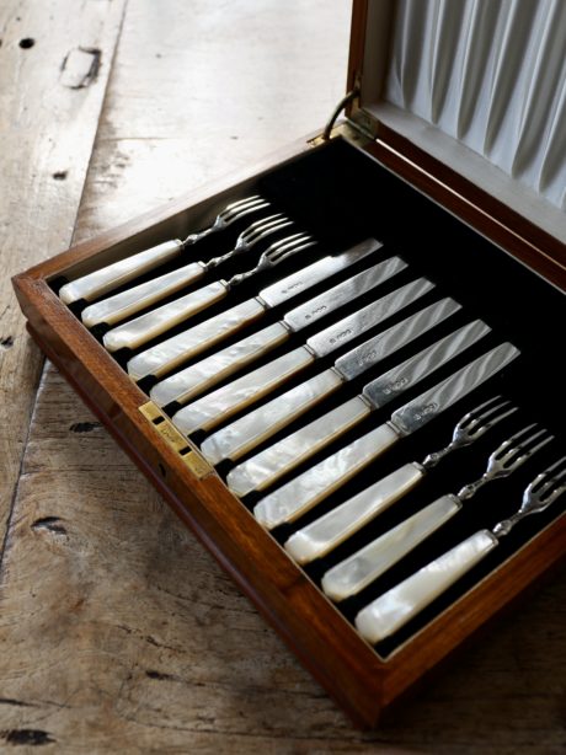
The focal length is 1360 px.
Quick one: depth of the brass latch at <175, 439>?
Around 61.2 cm
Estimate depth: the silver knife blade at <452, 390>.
Around 65.0 cm
